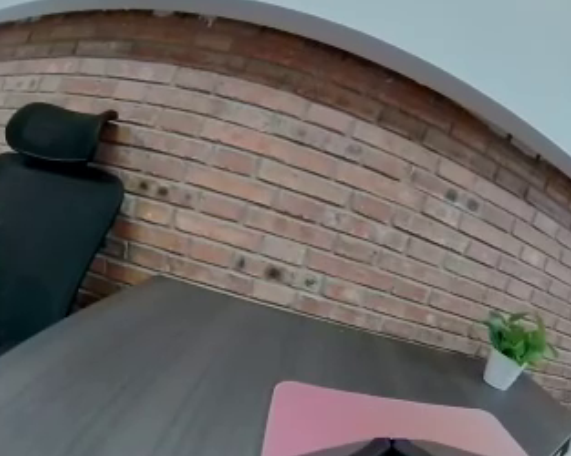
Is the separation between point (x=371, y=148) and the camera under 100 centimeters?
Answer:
yes
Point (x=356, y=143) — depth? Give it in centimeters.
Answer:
71.1 centimeters
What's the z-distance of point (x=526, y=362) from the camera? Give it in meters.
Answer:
0.443 meters
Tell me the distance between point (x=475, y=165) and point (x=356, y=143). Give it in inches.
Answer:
13.3 inches
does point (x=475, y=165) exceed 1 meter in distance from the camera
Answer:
no
